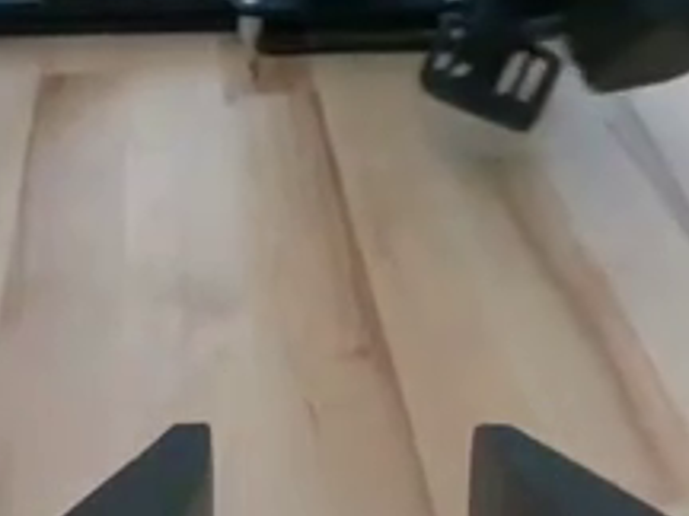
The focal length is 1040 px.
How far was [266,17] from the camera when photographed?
0.531 metres

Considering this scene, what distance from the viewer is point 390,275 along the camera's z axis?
0.400 m

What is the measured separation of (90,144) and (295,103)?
0.102 m

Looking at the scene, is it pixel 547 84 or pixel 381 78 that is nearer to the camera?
pixel 547 84

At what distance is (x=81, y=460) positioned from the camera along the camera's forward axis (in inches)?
12.36

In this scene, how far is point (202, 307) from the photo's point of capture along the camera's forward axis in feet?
1.238

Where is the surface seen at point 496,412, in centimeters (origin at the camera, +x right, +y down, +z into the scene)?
(4.9, 5.1, 34.6)

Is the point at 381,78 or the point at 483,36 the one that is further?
the point at 381,78

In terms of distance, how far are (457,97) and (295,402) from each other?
17.3 centimetres

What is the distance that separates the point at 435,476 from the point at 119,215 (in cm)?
17.6

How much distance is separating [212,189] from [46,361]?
0.119m

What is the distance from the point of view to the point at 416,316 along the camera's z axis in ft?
1.253

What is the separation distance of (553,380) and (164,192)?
17.8cm

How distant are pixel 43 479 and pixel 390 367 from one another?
0.123 m

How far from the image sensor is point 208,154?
18.09 inches

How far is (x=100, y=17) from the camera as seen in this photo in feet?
1.782

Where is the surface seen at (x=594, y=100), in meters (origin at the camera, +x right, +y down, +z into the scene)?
(0.121, -0.077, 0.525)

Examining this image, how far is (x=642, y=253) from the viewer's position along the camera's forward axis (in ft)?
1.391

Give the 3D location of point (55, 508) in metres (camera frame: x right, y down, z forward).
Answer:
(-0.086, 0.074, 0.299)

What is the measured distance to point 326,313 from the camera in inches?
14.95
